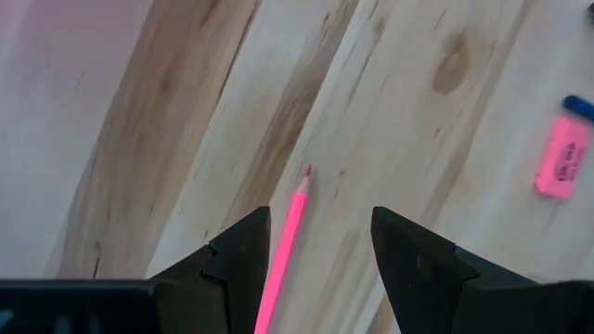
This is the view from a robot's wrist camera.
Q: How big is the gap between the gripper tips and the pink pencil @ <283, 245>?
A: about 6.3 centimeters
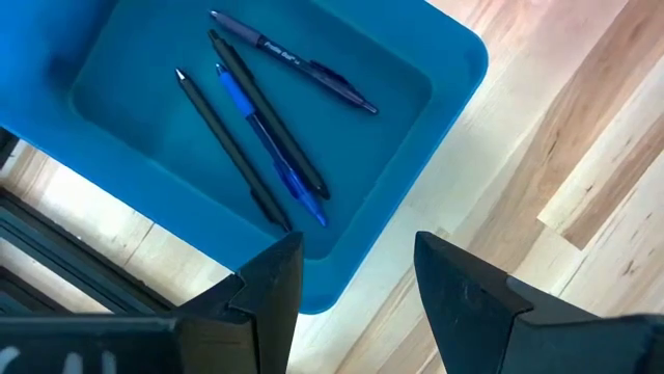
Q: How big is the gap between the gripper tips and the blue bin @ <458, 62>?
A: about 15.6 centimeters
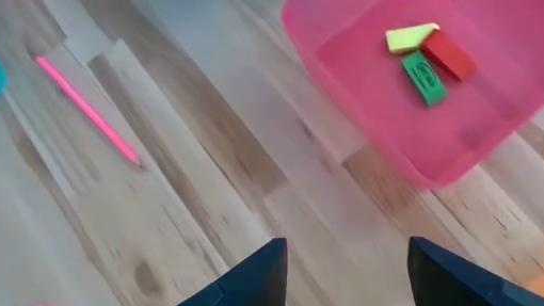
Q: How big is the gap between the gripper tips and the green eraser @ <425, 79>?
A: about 24.2 centimeters
